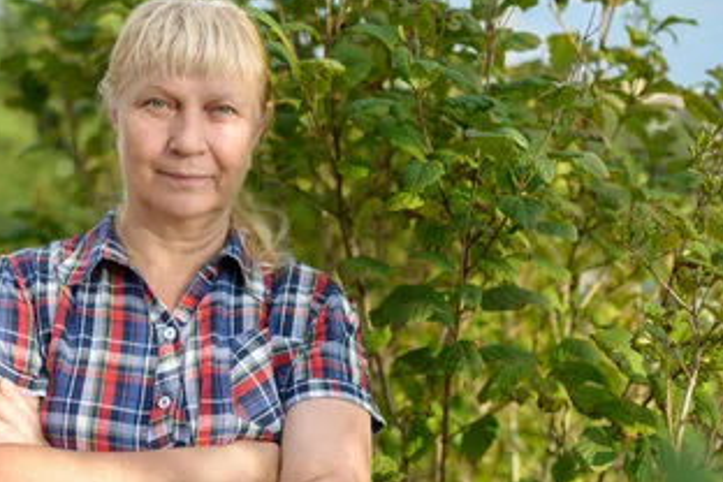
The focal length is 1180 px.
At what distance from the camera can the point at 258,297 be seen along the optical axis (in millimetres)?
2159

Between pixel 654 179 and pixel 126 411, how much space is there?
1.41 m

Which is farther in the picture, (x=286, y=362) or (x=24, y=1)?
(x=24, y=1)

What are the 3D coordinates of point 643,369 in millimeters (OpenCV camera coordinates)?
(493, 228, 2121)

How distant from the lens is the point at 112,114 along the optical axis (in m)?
2.17

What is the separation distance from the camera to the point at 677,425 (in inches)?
73.0

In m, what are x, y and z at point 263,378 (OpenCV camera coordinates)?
(-0.17, 0.25, 2.08)

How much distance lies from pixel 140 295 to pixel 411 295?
50 cm

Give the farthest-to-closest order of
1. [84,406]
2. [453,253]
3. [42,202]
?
[42,202]
[453,253]
[84,406]

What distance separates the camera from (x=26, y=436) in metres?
1.93

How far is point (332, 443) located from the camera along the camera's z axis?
198 centimetres

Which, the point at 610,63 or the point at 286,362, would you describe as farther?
the point at 610,63

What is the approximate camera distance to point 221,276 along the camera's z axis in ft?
7.17

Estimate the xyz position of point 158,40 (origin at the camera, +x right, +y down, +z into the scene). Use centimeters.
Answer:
(-35, -35, 204)

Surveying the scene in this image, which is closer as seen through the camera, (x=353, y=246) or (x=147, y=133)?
(x=147, y=133)

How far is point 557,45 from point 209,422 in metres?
1.19

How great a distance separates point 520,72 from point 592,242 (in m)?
0.46

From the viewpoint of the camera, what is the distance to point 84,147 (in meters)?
3.23

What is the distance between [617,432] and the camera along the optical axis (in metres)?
2.10

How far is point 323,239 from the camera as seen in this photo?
280 centimetres

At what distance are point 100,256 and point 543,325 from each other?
1.29 m

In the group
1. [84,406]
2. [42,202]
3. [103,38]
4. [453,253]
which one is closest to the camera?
[84,406]

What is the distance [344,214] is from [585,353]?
578mm
